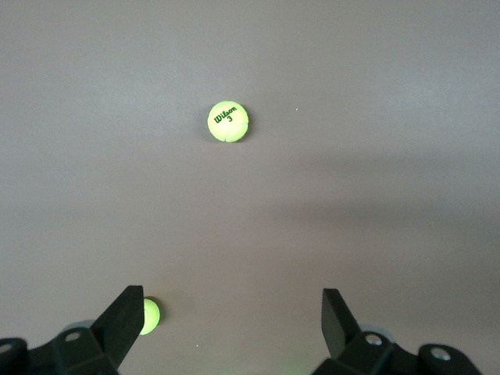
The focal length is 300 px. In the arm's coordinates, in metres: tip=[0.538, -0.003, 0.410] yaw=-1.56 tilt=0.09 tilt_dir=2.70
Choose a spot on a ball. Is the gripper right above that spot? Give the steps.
Ball: at (228, 117)
Where the gripper would land: (255, 187)
Gap right in the image ≈ -0.040 m
Gap up in the image ≈ 0.124 m
Image right, in the arm's axes = (cos(yaw), sin(yaw)) = (cos(-1.56), sin(-1.56)) = (0.011, -1.000)
Image up, in the arm's axes = (-sin(yaw), cos(yaw)) = (1.000, 0.011)
Move = gap right × image right + gap up × image up = -0.040 × (0.011, -1.000) + 0.124 × (1.000, 0.011) = (0.124, 0.041) m
Target = tip + move = (0.538, -0.003) + (0.124, 0.041) = (0.662, 0.038) m
Length of the move = √(0.124² + 0.041²) = 0.131 m
Lined up (within 0.02 m)? 0.131 ≥ 0.02, so no
